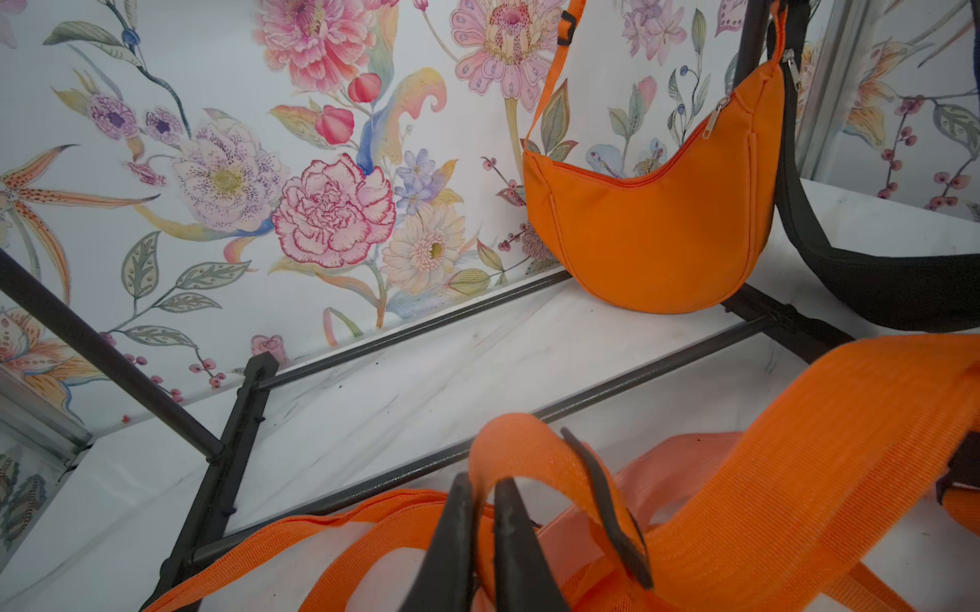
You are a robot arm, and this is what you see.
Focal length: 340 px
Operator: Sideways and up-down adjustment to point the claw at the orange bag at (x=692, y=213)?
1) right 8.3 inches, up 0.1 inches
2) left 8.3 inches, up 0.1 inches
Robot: 1
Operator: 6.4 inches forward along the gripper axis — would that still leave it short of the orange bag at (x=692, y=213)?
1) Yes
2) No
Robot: 1
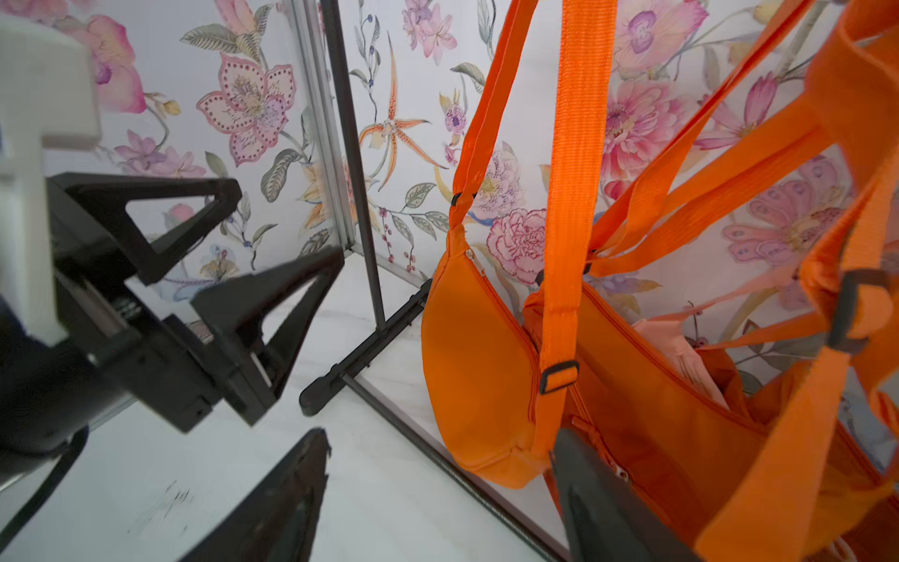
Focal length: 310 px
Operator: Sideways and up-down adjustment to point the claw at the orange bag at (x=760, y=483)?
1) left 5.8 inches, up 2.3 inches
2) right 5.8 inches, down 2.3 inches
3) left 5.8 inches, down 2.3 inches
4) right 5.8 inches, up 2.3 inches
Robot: 2
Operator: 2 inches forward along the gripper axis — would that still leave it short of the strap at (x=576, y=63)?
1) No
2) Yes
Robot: 2
